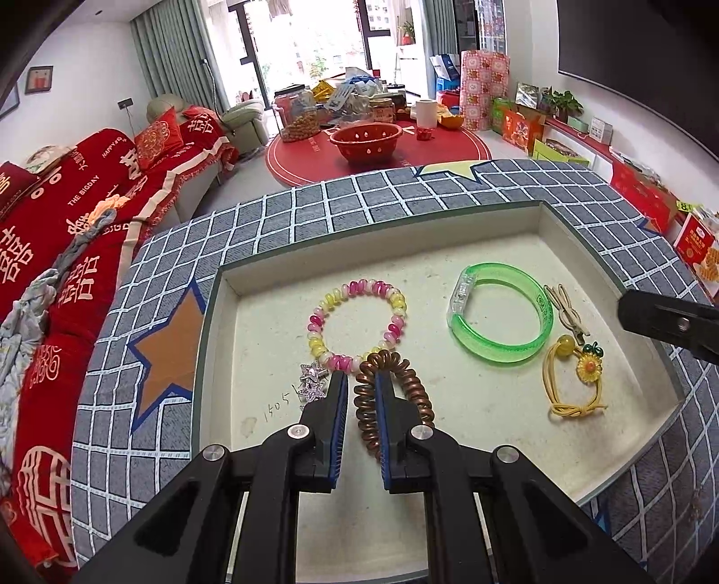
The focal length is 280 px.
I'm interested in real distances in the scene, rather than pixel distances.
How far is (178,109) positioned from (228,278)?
104.53 inches

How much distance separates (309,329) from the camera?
17.8 cm

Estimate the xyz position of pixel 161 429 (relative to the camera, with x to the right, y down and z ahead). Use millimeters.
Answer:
(-150, 91, 152)

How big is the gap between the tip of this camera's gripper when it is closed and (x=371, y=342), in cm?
4.5

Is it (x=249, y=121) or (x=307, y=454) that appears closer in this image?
(x=307, y=454)

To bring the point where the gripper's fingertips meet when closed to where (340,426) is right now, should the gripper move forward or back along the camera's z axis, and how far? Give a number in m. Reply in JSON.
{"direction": "back", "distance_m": 0.045}

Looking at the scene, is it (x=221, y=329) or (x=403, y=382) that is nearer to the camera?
(x=403, y=382)

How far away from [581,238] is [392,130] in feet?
1.99

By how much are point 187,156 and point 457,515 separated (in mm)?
1798

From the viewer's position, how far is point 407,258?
0.710 ft

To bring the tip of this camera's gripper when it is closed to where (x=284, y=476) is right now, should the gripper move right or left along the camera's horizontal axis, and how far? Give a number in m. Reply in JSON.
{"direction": "left", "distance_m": 0.020}

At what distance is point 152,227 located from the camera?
827mm

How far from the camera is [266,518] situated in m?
0.04

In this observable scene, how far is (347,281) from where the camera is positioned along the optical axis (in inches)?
8.23

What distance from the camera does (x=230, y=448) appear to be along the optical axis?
0.14 metres

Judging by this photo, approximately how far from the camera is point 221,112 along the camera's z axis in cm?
218.3

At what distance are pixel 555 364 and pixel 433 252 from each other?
0.418 ft

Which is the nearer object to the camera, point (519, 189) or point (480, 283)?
point (480, 283)

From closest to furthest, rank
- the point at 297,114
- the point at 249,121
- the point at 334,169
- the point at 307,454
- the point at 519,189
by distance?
1. the point at 307,454
2. the point at 519,189
3. the point at 334,169
4. the point at 297,114
5. the point at 249,121

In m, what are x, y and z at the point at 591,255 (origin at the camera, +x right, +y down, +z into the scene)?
(0.180, -0.041, 0.160)

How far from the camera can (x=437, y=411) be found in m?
0.14

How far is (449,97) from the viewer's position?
1.84 m

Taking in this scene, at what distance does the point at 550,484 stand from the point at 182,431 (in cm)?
20.8

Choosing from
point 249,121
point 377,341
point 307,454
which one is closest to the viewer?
point 307,454

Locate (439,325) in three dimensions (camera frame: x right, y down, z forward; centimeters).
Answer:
(5.0, 1.2, 17.4)

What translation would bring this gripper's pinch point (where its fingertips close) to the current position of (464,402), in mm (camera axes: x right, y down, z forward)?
(57, 18, 11)

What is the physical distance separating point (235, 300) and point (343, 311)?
9.3 cm
